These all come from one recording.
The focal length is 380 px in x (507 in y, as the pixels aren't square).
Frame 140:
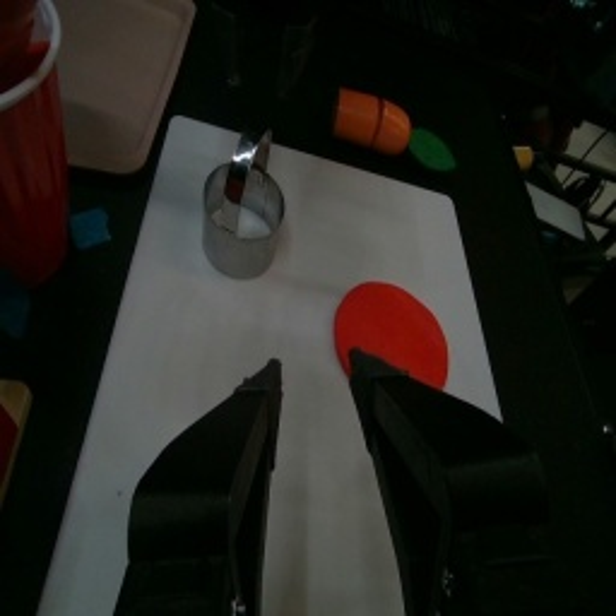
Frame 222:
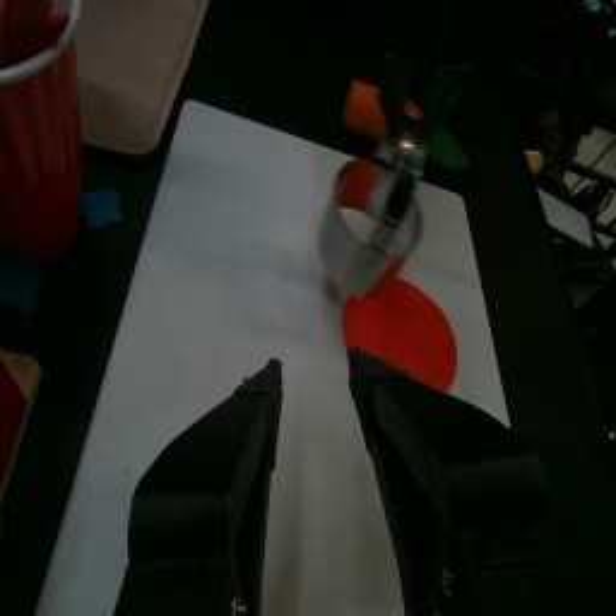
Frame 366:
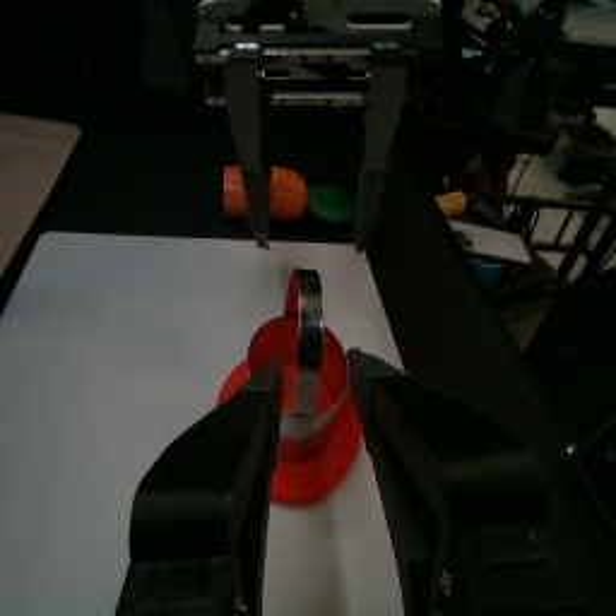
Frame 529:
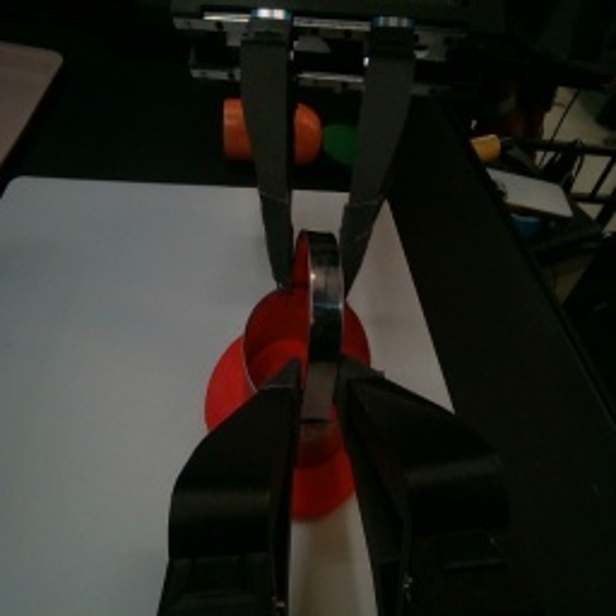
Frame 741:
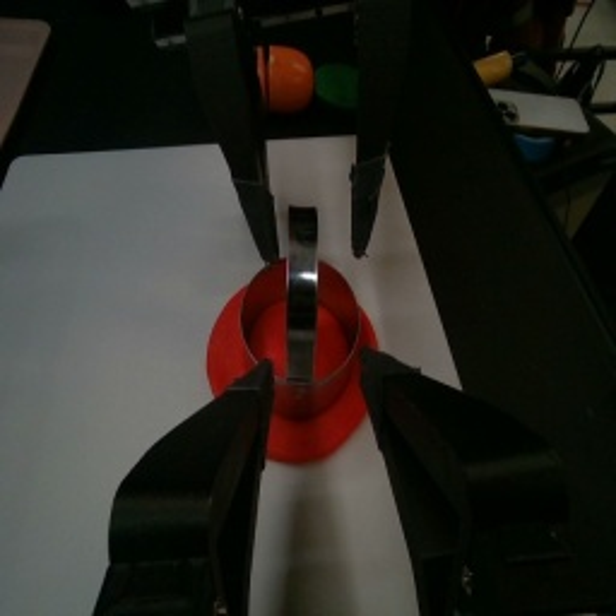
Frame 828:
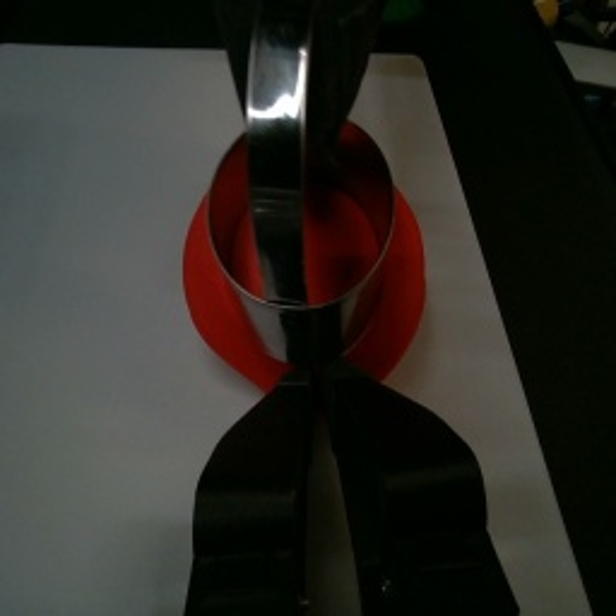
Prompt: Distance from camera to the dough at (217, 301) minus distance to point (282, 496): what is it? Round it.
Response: 7 cm

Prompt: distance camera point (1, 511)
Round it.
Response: 14 cm

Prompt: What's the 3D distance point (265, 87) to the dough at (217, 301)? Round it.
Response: 7 cm

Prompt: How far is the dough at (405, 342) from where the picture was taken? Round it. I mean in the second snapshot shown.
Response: 28 cm

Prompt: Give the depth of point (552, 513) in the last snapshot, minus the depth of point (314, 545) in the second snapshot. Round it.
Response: -6 cm

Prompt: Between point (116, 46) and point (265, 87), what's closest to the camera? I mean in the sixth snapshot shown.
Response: point (265, 87)

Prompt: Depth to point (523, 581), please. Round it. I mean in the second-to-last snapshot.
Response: 6 cm

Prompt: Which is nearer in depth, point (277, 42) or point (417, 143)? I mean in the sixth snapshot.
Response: point (277, 42)

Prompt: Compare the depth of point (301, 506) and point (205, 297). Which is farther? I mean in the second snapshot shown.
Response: point (205, 297)

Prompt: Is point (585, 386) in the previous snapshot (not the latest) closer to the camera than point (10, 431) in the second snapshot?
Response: no

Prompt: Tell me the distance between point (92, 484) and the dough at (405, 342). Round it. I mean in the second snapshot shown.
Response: 21 cm

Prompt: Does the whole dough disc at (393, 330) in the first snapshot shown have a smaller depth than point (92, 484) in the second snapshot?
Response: no

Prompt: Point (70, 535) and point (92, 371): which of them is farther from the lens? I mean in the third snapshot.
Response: point (92, 371)

